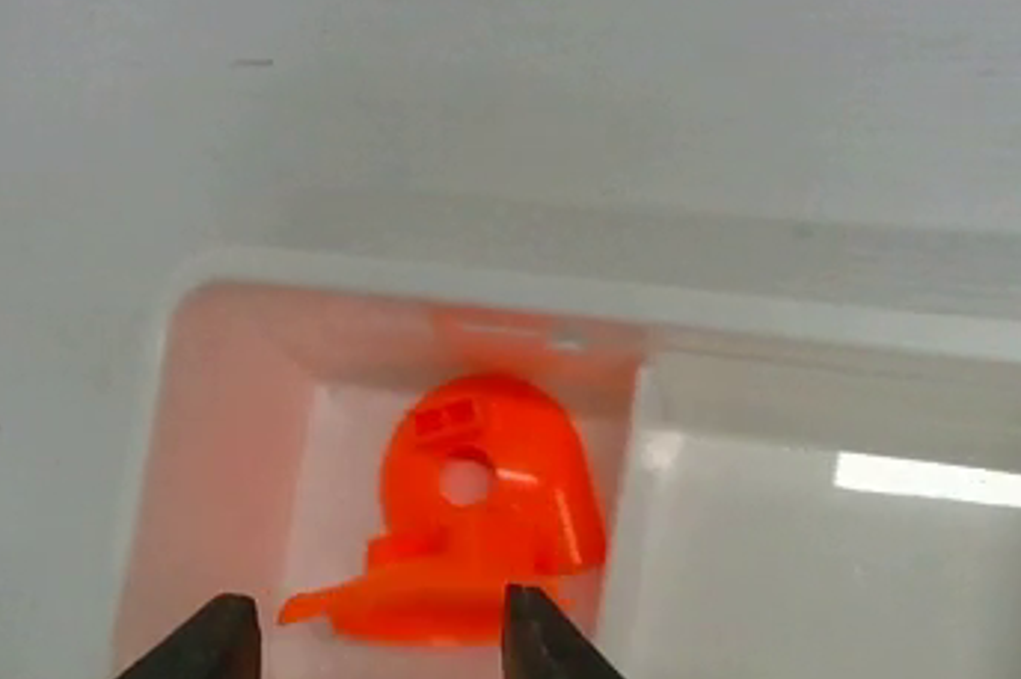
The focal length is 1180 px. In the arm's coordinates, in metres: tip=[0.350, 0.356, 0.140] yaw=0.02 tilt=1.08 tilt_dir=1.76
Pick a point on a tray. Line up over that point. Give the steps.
Tray: pixel (891, 321)
Going straight down, the gripper lands at: (556, 641)
Error right in the image ≈ 0.067 m
Error up in the image ≈ 0.047 m
Image right, in the arm's axes = (cos(yaw), sin(yaw)) = (cos(0.02), sin(0.02)) = (1.000, 0.020)
Image up, in the arm's axes = (-sin(yaw), cos(yaw)) = (-0.020, 1.000)
Move = error right · image right + error up · image up = 0.067 · (1.000, 0.020) + 0.047 · (-0.020, 1.000) = (0.066, 0.048) m
New position = tip + move = (0.350, 0.356) + (0.066, 0.048) = (0.416, 0.404) m
Length of the move = √(0.066² + 0.048²) = 0.082 m
Already lined up (within 0.02 m)? 0.082 ≥ 0.02, so no
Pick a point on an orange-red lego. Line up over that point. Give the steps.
Orange-red lego: pixel (470, 523)
Going straight down, the gripper lands at: (556, 641)
Error right in the image ≈ -0.014 m
Error up in the image ≈ 0.023 m
Image right, in the arm's axes = (cos(yaw), sin(yaw)) = (cos(0.02), sin(0.02)) = (1.000, 0.020)
Image up, in the arm's axes = (-sin(yaw), cos(yaw)) = (-0.020, 1.000)
Move = error right · image right + error up · image up = -0.014 · (1.000, 0.020) + 0.023 · (-0.020, 1.000) = (-0.014, 0.023) m
New position = tip + move = (0.350, 0.356) + (-0.014, 0.023) = (0.336, 0.379) m
Length of the move = √((-0.014)² + 0.023²) = 0.027 m
Already lined up (within 0.02 m)? 0.027 ≥ 0.02, so no
